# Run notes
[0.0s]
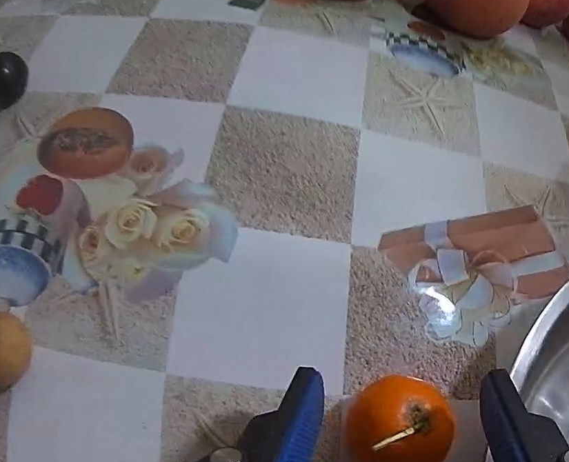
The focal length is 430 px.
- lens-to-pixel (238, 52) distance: 21.6 centimeters
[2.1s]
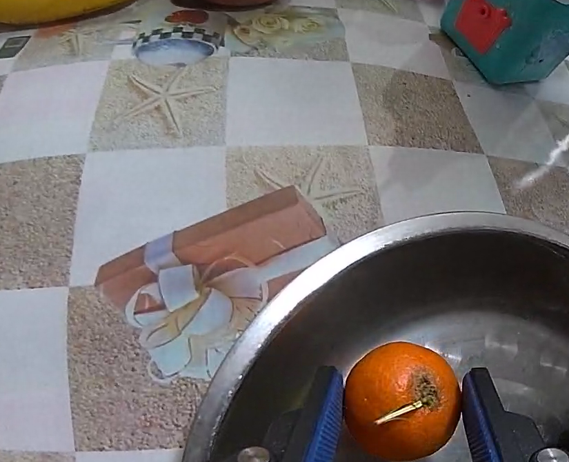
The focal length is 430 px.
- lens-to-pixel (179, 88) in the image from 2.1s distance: 20.2 centimeters
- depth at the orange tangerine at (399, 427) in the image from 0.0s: 11.4 centimeters
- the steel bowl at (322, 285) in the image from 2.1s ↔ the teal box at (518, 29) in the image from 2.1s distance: 19.7 centimeters
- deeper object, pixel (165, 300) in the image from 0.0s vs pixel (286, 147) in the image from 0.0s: pixel (286, 147) in the image from 0.0s
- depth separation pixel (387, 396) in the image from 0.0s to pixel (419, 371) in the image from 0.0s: 3.3 centimeters
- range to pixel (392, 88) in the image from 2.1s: 22.0 centimeters
